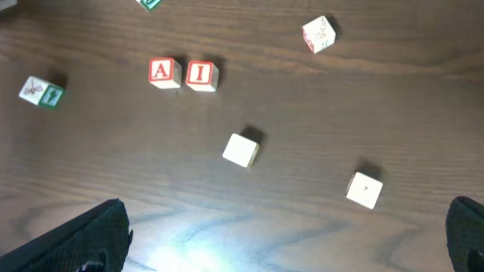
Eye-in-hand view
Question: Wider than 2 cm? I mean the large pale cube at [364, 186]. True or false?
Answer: True.

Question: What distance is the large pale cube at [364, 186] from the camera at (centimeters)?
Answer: 35.6 cm.

